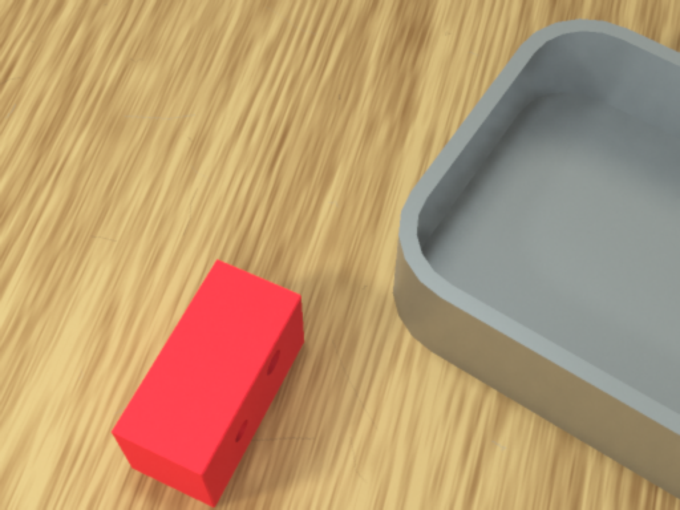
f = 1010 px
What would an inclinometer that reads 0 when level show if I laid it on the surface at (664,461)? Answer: 90 degrees.
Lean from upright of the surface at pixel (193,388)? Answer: 90 degrees.
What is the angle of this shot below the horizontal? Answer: 61 degrees.
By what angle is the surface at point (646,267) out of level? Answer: 0 degrees.
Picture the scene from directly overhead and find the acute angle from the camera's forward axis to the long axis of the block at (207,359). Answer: 25 degrees.
